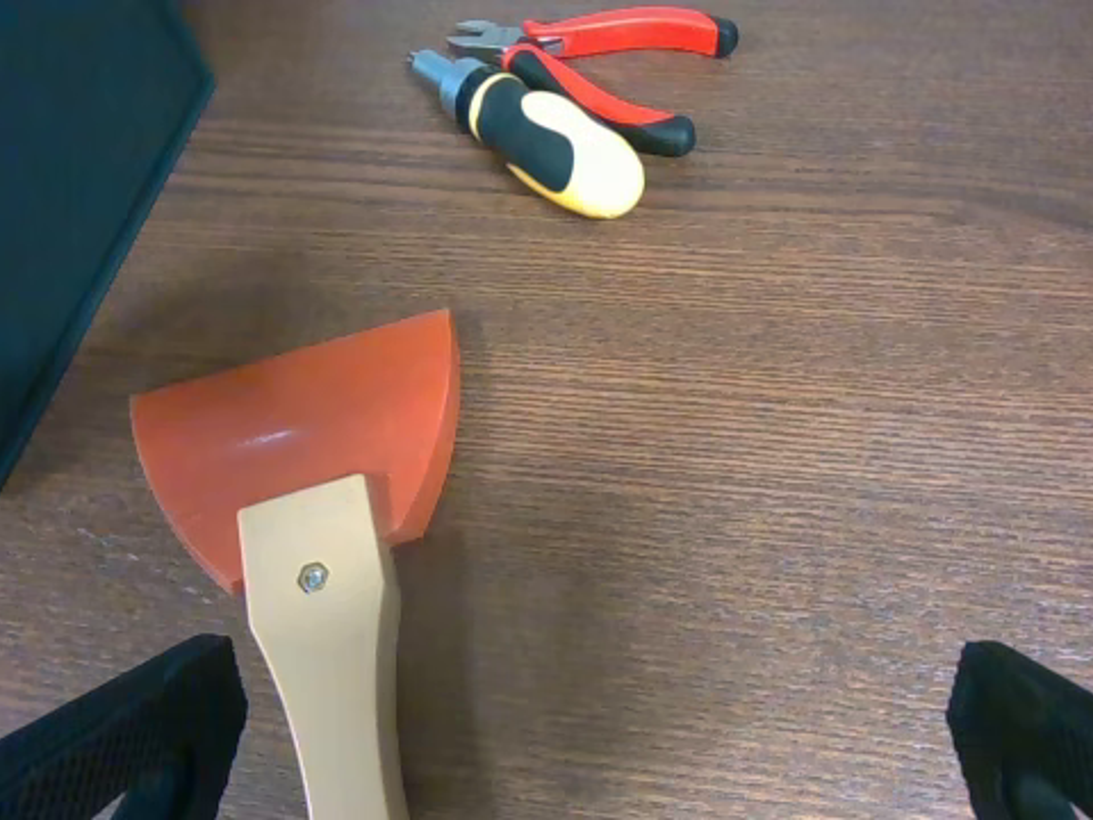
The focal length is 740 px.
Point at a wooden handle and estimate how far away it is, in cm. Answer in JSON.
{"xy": [324, 627], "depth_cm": 17.4}
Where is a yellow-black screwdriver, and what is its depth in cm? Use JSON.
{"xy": [568, 156], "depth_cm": 22.8}
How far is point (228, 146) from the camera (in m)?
0.28
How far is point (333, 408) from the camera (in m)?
0.21
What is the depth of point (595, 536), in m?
0.20
